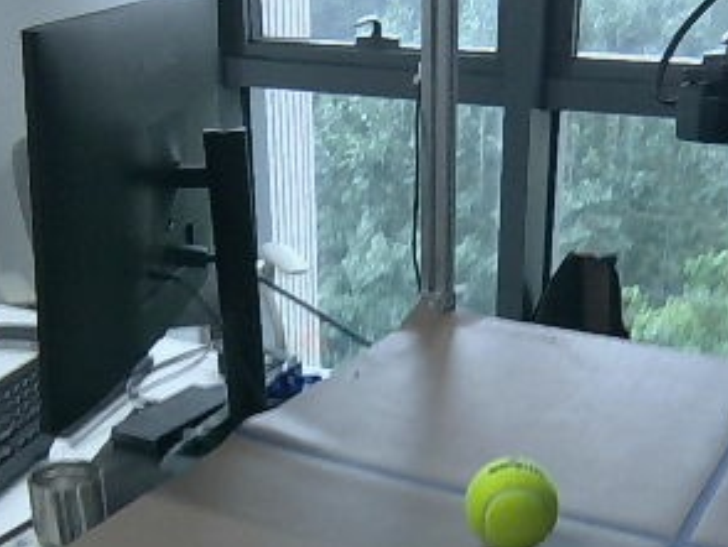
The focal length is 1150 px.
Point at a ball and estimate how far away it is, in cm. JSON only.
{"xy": [513, 503], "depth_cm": 80.9}
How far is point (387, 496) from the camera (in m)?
0.92
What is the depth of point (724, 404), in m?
1.09
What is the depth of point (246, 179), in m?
1.12
